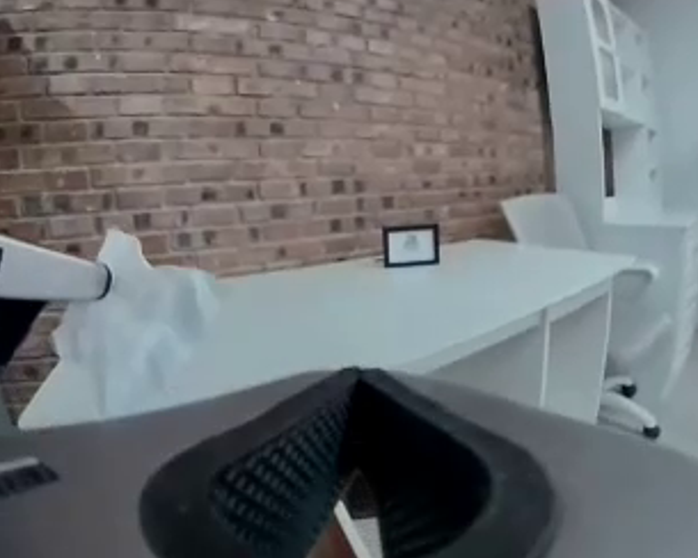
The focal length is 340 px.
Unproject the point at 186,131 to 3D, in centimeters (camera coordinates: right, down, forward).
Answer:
(-42.4, -36.2, 78.4)

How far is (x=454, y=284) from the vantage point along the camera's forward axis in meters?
0.742

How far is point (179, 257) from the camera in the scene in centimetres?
85.4

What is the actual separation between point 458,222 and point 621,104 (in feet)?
3.426

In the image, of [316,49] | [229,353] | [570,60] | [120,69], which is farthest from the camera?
[570,60]

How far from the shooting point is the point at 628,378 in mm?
1267

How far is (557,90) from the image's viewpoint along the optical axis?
1.255 m

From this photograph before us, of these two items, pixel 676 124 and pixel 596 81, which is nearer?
pixel 596 81

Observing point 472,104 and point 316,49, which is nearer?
point 316,49

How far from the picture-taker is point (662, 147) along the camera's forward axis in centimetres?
169.4

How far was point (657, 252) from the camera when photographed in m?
1.084

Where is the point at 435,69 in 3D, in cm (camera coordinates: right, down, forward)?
(31.9, -75.2, 107.4)

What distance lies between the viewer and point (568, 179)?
53.08 inches

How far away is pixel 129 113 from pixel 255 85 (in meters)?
0.340

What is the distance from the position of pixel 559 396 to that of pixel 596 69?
4.297 feet

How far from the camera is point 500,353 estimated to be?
822mm

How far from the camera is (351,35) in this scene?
2.976ft

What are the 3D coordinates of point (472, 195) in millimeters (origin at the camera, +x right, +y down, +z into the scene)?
(485, -315, 1268)

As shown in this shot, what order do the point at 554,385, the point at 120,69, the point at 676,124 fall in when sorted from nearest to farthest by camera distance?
the point at 120,69, the point at 554,385, the point at 676,124

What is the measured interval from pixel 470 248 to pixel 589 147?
79.0cm

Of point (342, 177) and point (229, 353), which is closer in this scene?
point (229, 353)

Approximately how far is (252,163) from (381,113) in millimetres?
450

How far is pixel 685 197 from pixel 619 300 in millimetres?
1361
